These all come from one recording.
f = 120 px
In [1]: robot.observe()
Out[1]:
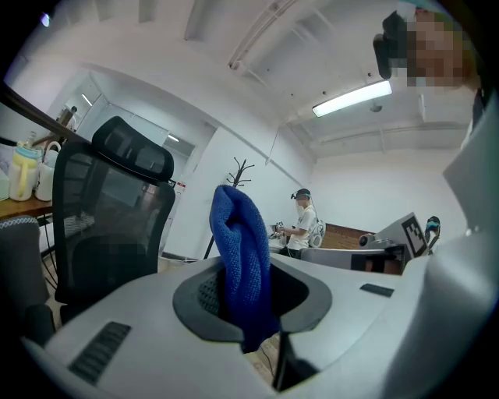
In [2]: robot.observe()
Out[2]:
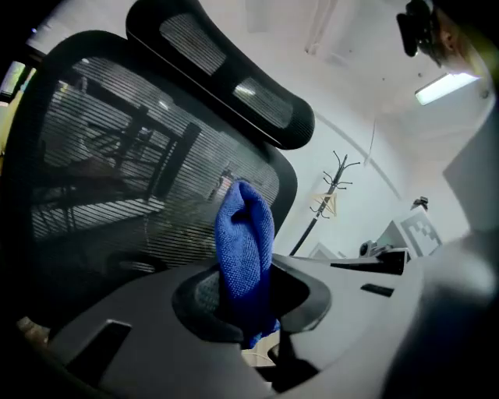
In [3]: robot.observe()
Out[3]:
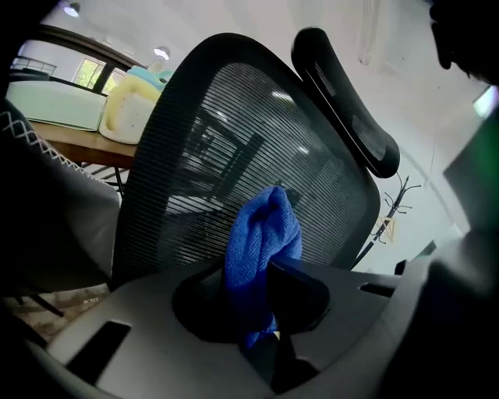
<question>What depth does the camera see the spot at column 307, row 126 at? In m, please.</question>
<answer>Maybe 0.15 m.</answer>
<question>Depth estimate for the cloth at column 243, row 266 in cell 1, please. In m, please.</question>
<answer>I'd say 0.07 m.</answer>
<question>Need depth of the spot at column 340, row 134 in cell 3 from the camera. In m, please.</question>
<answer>About 0.17 m.</answer>
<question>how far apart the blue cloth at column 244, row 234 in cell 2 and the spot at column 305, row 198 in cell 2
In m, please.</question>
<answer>Somewhere around 1.39 m.</answer>
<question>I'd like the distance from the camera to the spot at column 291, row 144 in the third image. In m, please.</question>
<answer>Approximately 0.15 m.</answer>
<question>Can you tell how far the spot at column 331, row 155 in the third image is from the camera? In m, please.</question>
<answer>Its depth is about 0.17 m.</answer>
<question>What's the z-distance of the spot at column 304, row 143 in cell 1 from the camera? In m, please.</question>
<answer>About 2.59 m from the camera.</answer>
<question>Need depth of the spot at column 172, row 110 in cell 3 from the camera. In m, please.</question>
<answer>I'd say 0.09 m.</answer>
